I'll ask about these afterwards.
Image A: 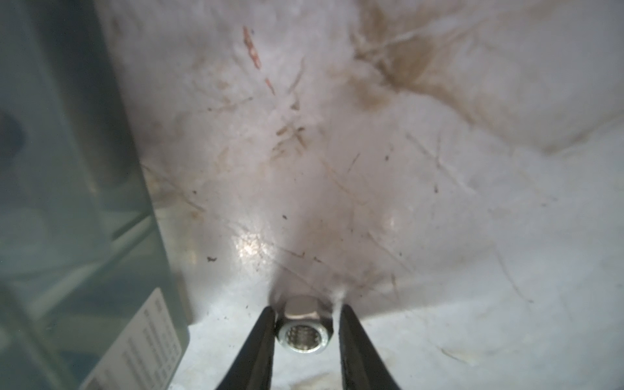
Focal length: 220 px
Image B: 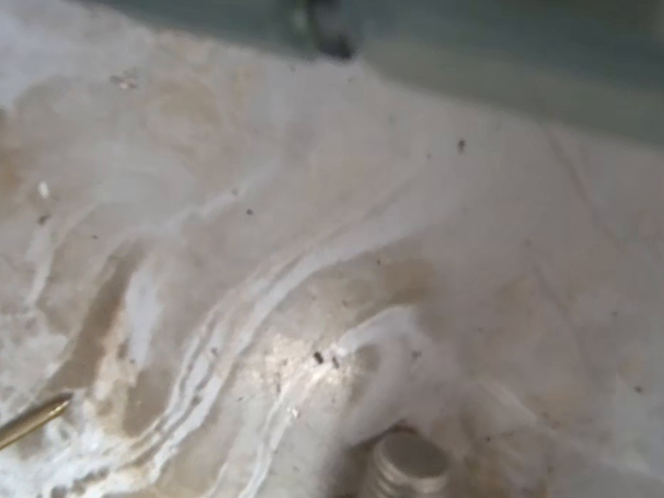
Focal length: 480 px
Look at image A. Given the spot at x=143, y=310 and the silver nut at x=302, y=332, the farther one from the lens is the silver nut at x=302, y=332.
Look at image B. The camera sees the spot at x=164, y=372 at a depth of 10.2 centimeters.
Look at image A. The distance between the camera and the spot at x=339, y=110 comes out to 6.5 centimeters.
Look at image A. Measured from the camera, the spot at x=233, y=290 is 9.3 centimeters away.
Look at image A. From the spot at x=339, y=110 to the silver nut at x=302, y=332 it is 8.2 centimeters.
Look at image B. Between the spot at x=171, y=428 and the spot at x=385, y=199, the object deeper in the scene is the spot at x=171, y=428.
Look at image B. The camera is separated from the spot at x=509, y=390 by 8.2 centimeters.
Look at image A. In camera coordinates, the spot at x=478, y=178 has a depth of 7.0 centimeters.
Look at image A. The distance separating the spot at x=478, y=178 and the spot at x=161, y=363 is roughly 12.3 centimeters.
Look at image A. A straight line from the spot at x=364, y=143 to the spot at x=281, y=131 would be 2.6 centimeters long.
